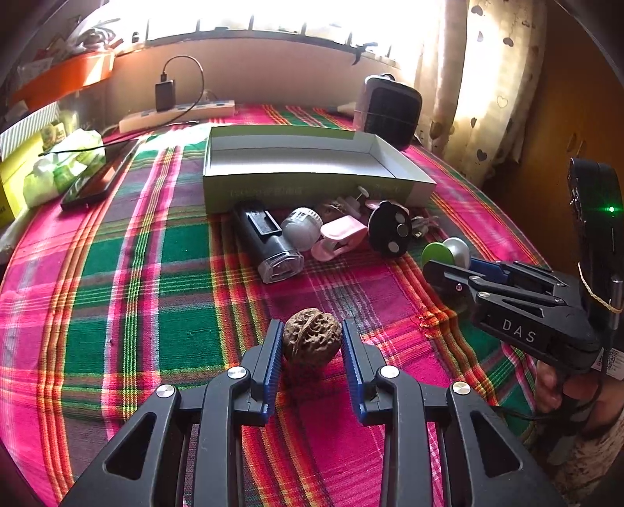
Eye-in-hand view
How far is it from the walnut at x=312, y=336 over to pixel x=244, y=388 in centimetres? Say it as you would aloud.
four centimetres
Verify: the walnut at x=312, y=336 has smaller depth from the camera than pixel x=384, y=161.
yep
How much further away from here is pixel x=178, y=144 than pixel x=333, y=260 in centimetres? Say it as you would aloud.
ten centimetres
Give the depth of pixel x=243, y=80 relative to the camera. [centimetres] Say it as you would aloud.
forty-seven centimetres
